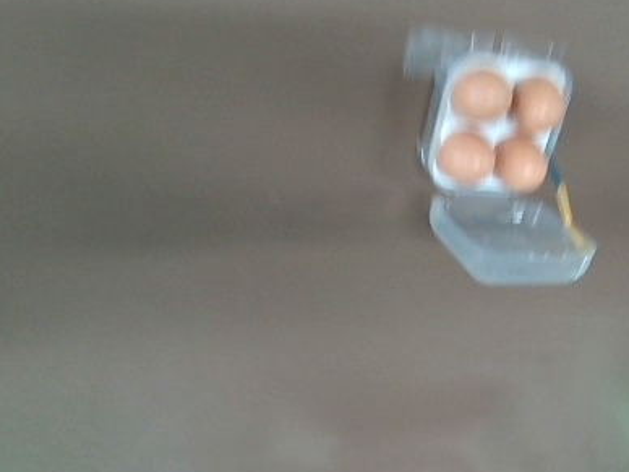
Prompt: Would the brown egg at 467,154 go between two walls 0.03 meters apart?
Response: no

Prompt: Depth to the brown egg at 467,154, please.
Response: Maybe 46 centimeters.

